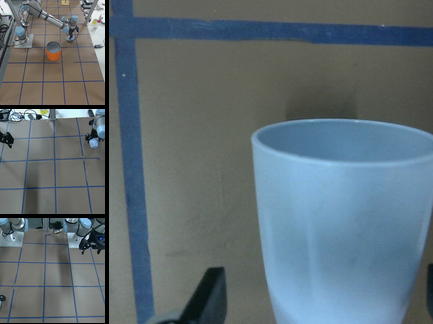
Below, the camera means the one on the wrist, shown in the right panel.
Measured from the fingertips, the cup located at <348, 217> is 2 in away.
